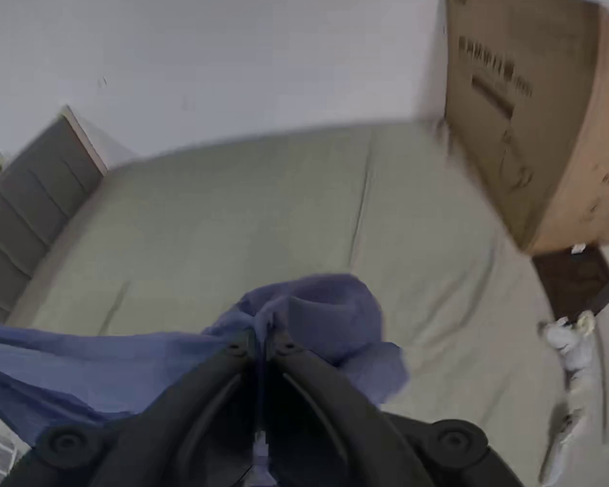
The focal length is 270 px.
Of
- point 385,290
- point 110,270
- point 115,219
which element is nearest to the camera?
point 385,290

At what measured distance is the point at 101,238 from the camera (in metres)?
0.74

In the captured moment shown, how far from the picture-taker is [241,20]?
645 millimetres

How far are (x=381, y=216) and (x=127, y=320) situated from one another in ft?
2.08

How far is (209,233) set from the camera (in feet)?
2.20

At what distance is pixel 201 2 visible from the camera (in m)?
0.58

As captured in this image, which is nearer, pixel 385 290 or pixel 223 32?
pixel 385 290

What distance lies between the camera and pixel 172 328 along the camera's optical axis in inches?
19.82

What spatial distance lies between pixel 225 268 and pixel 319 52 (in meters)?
0.72

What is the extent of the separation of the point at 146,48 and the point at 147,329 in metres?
0.93

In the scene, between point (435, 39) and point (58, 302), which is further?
point (435, 39)

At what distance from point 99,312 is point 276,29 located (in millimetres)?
968

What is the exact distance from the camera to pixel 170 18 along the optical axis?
61.2cm

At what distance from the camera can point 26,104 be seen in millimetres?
764

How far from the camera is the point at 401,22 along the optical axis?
0.64 metres

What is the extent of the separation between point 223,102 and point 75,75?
0.70 meters

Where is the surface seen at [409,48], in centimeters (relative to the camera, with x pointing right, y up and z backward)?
(36.6, 60.7, -69.8)

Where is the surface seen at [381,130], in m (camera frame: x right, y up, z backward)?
(0.273, 0.377, -0.866)

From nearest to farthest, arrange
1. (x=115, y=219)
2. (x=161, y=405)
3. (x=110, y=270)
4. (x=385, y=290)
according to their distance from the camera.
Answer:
(x=161, y=405) → (x=385, y=290) → (x=110, y=270) → (x=115, y=219)

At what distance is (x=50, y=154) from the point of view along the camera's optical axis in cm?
72.9

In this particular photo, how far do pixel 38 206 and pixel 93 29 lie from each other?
73.1 cm

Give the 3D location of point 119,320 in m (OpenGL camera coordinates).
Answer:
(-0.422, -0.192, -0.527)
